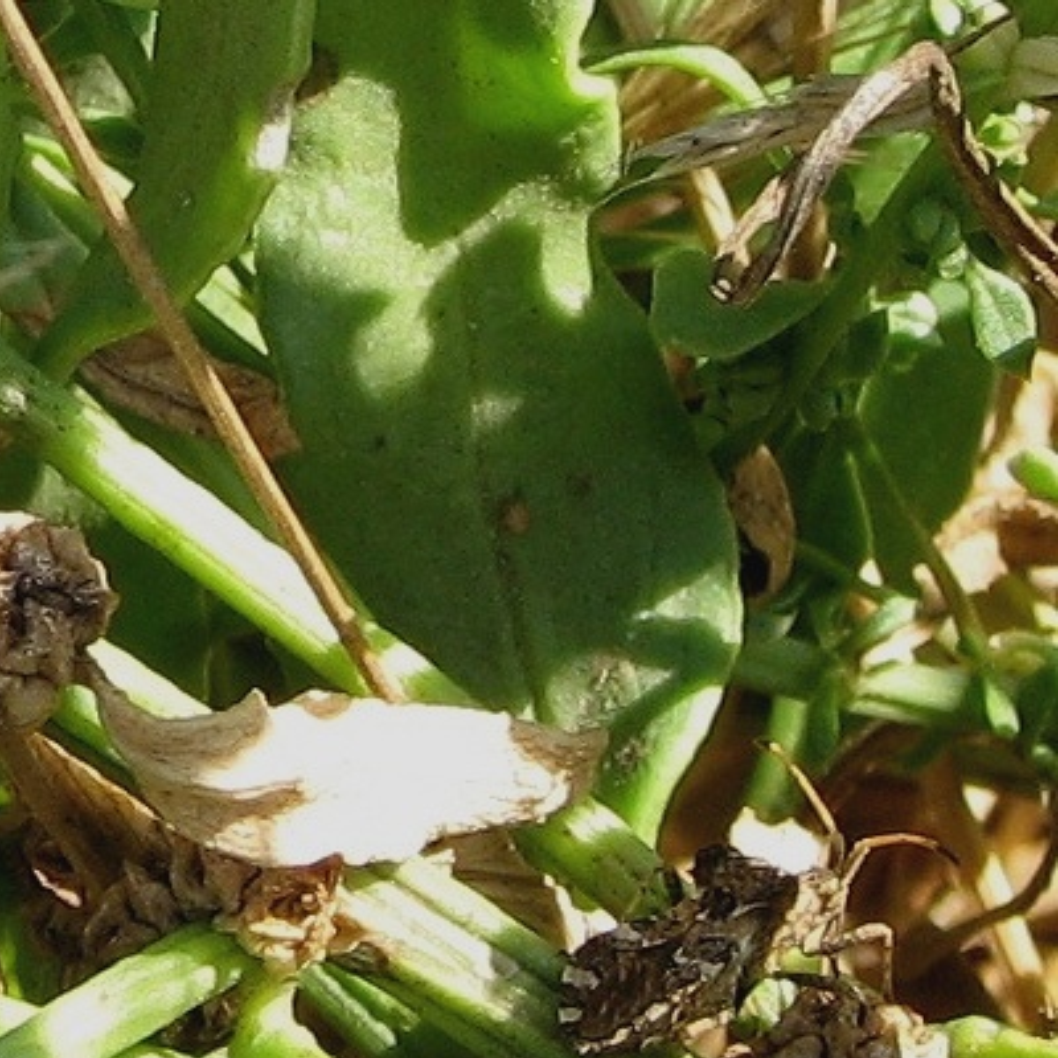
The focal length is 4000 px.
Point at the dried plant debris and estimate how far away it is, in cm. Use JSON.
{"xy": [345, 776], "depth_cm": 10.1}
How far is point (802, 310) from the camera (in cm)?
11.0
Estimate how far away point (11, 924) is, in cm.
11.4
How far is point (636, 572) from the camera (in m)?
0.11
